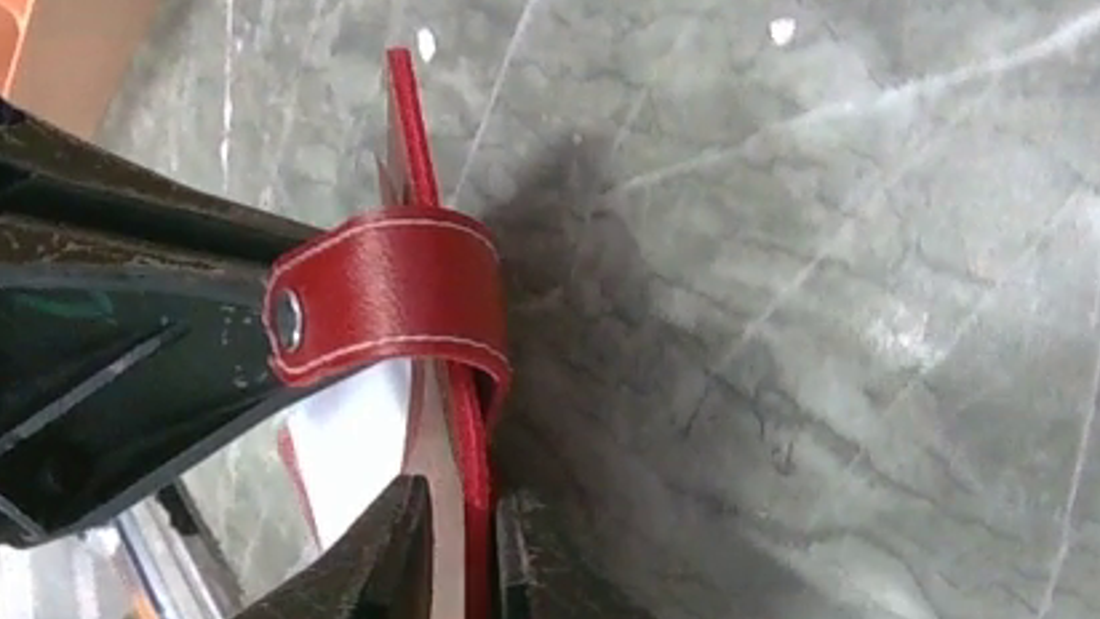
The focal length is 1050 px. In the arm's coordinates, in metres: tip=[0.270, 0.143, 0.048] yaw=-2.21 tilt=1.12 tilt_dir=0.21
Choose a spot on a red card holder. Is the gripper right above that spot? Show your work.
Red card holder: at (393, 294)
Going straight down, the gripper lands at: (484, 487)
Error right in the picture ~ -0.003 m
Error up in the picture ~ 0.028 m
Picture right, in the arm's axes = (cos(yaw), sin(yaw)) = (cos(-2.21), sin(-2.21)) = (-0.597, -0.803)
Picture up, in the arm's axes = (-sin(yaw), cos(yaw)) = (0.803, -0.597)
Move = error right * picture right + error up * picture up = -0.003 * (-0.597, -0.803) + 0.028 * (0.803, -0.597) = (0.024, -0.014) m
New position = tip + move = (0.270, 0.143) + (0.024, -0.014) = (0.294, 0.129) m
Length of the move = sqrt(0.024**2 + (-0.014)**2) = 0.028 m
Lined up (within 0.02 m)? 0.028 >= 0.02, so no
